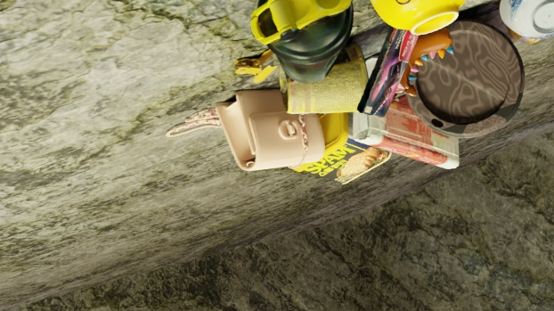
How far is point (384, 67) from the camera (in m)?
1.04
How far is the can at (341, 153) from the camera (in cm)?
130.6
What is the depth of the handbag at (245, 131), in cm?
124.0
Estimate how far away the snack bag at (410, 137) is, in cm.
128.7
